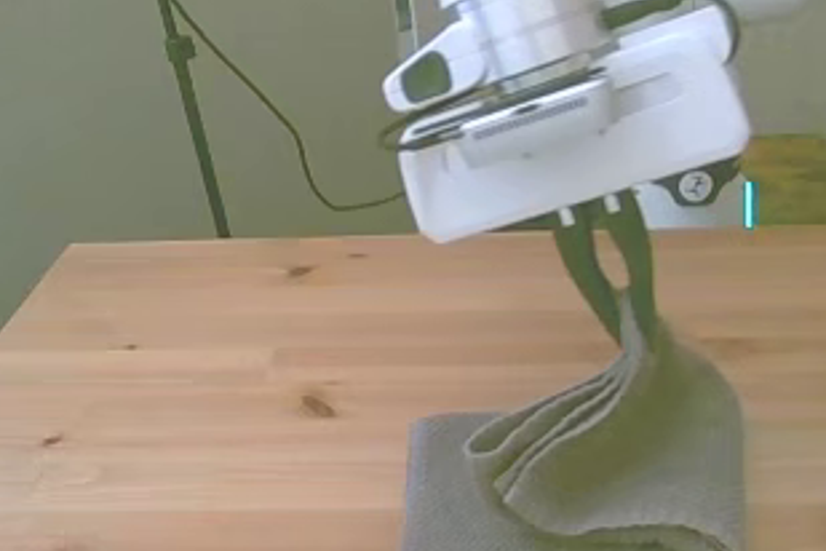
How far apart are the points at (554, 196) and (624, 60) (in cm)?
8.6
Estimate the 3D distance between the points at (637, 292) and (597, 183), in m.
0.071
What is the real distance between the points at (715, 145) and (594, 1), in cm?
10.2
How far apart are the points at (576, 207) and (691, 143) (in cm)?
7.8
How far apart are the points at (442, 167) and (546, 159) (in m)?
0.062
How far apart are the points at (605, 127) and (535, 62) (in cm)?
5.7
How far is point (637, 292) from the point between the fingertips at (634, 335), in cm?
3.3
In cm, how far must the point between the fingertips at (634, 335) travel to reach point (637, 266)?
4.9
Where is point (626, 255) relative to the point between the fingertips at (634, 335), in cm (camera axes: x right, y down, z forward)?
-0.7, -4.8, -2.7
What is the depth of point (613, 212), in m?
0.609
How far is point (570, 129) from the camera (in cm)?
59.1
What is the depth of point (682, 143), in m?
0.581
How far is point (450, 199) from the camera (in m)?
0.618
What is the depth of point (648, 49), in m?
0.568
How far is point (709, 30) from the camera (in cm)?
57.2
